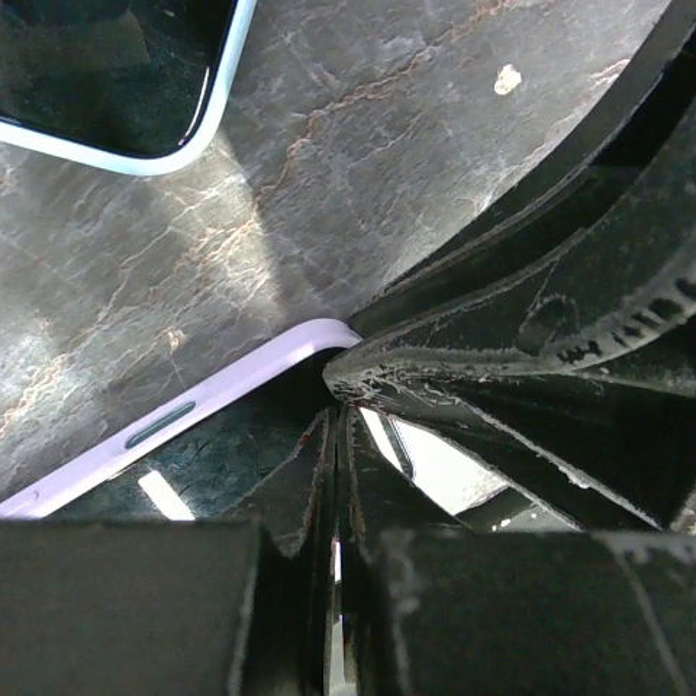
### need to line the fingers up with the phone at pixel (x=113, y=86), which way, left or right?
left

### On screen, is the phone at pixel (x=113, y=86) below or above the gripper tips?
Above.

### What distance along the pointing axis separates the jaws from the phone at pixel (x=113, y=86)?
About 0.4 inches.

